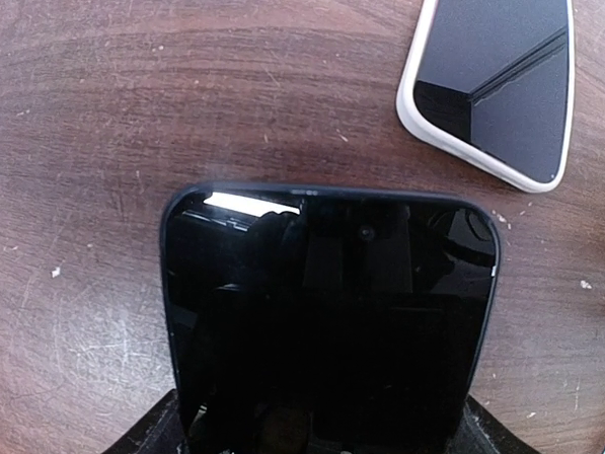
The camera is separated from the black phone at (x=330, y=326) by 97 millimetres.
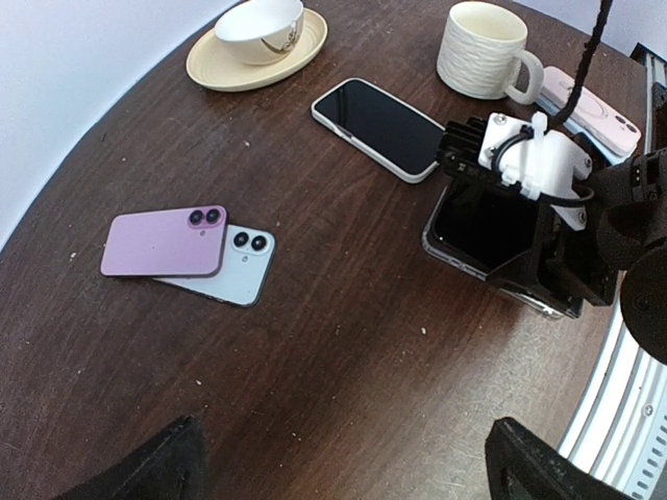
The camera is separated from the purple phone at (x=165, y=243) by 310 millimetres.
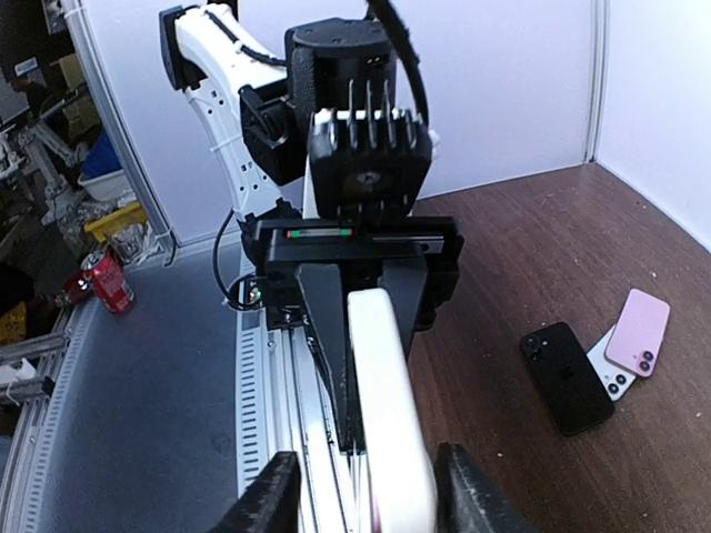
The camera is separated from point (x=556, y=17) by 594 millimetres.
